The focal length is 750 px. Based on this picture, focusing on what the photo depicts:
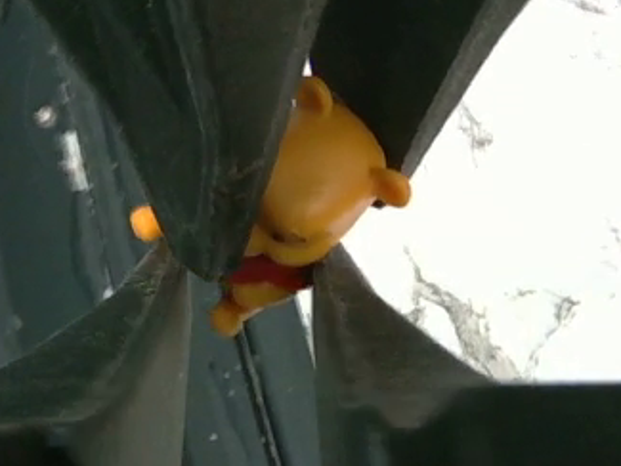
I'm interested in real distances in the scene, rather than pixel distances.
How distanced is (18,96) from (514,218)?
0.29 m

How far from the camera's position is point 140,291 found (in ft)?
0.39

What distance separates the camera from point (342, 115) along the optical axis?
0.11m

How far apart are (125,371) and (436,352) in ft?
0.13

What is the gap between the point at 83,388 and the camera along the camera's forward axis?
3.39 inches

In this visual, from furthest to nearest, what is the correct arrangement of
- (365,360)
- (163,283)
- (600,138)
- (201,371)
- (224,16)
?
(201,371) > (600,138) > (163,283) > (365,360) > (224,16)

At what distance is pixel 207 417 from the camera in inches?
15.79

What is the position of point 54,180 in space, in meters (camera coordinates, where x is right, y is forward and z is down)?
(-0.148, 0.427, -0.030)

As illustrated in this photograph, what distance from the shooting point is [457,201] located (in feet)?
1.24

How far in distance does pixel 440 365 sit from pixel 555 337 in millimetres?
297

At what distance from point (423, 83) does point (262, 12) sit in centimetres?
3.9

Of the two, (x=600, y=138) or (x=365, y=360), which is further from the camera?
(x=600, y=138)

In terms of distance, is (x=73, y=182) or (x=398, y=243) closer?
(x=398, y=243)

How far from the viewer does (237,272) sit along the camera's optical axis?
5.00 inches

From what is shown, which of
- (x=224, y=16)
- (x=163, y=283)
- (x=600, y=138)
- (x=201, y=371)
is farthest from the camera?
(x=201, y=371)

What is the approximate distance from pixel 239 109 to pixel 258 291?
0.06 m

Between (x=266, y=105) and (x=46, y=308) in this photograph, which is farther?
(x=46, y=308)

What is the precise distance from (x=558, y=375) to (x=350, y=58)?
0.946ft

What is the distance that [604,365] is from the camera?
0.36 m

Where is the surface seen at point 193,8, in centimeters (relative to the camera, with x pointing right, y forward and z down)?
(-1.0, 6.3, -2.0)

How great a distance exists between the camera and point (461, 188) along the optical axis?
376 millimetres

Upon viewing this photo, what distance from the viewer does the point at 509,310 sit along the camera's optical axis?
368 mm

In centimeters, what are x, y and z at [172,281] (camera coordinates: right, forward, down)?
(-2.4, 13.0, 0.8)
